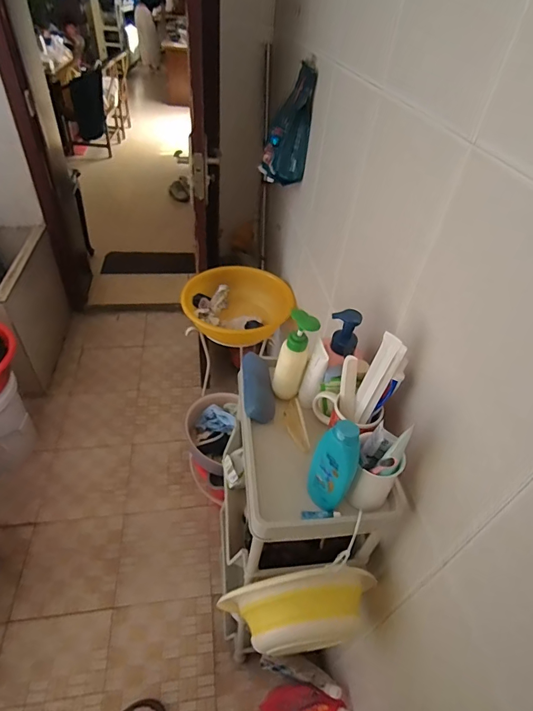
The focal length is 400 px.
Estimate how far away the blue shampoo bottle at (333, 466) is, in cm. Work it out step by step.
Opposite edges: (350, 421), (318, 509)
Physical span ≈ 13.3 cm
Span in the image = √((350 - 318)² + (509 - 421)²) = 94 px
Distance from the camera = focal length · physical span / span in the image = 400 · 13.3 / 94 = 56.6 cm
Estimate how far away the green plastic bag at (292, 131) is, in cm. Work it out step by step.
Opposite edges: (304, 60), (279, 184)
Physical span ≈ 36.4 cm
Span in the image = √((304 - 279)² + (184 - 60)²) = 126 px
Distance from the camera = focal length · physical span / span in the image = 400 · 36.4 / 126 = 115.6 cm
